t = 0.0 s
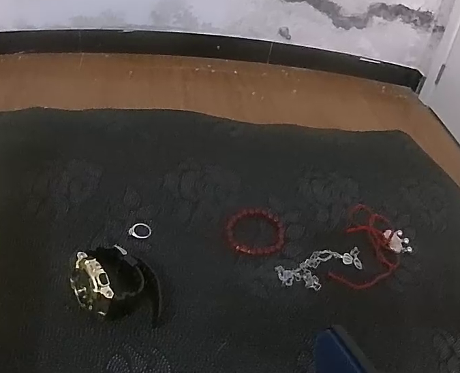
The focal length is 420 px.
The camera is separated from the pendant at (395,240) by 48.2 cm.
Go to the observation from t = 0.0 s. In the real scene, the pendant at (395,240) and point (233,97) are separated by 112.3 cm, point to point.
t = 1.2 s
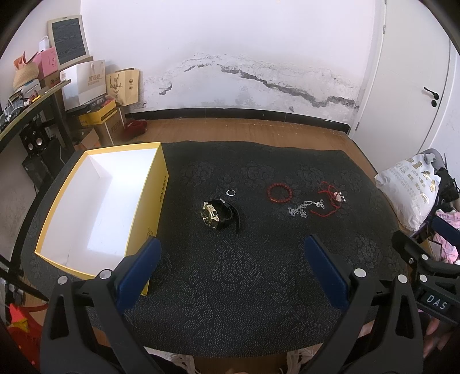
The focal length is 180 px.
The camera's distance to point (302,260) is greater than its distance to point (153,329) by 10.7 cm.
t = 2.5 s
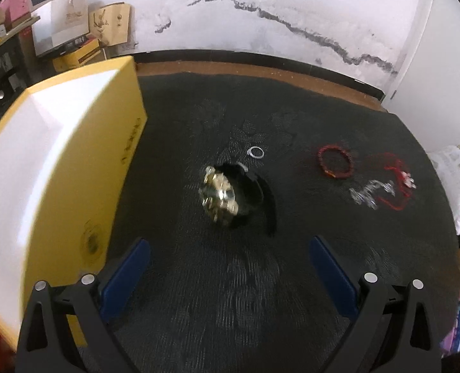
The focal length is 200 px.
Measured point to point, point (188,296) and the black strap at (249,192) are 11.7 cm apart.
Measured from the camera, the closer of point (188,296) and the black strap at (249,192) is point (188,296).
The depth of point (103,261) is 15.8 cm.
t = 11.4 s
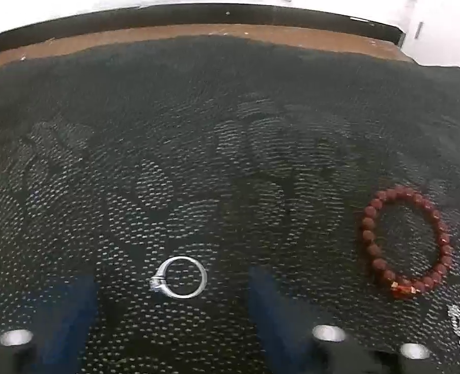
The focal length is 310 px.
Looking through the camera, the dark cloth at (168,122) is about 18.0 cm away.
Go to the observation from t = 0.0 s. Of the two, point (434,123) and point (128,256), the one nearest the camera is point (128,256).
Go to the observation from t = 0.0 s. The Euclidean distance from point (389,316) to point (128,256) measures 27.3 cm.
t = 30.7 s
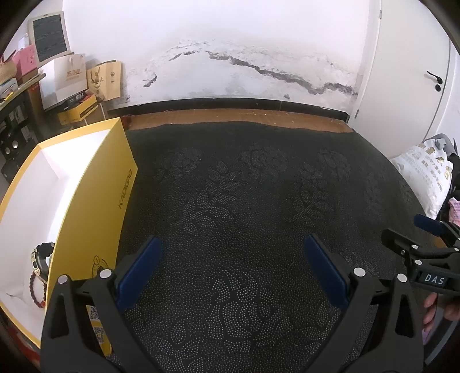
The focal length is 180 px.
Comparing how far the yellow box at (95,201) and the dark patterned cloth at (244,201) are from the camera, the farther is the dark patterned cloth.
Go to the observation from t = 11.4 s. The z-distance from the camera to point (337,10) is 135.1 cm.
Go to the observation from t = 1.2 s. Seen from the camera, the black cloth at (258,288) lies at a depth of 27.4 cm.
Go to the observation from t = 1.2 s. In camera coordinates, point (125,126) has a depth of 136.4 cm.
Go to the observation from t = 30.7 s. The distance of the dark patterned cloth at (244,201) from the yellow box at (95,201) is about 19.9 cm.
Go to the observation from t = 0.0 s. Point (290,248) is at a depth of 43.9 cm.
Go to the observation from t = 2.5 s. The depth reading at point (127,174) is 21.7 cm.
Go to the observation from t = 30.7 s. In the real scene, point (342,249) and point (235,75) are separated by 147.3 cm, point to point.
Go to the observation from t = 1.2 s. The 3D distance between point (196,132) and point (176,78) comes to 56.2 cm.
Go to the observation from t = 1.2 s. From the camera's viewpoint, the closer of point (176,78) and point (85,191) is point (85,191).
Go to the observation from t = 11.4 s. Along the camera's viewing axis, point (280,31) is 132.8 cm out.
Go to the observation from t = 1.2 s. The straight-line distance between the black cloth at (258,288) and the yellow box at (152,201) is 25.5 cm.
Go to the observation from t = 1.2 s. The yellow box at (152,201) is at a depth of 31.5 cm.
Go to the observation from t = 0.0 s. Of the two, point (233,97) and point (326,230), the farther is point (233,97).
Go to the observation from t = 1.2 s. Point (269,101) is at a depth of 151.8 cm.
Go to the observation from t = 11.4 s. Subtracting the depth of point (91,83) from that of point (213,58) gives 3.6 cm.
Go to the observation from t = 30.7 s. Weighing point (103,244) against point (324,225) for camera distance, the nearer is point (103,244).
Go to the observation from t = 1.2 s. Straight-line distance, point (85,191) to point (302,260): 55.3 cm.
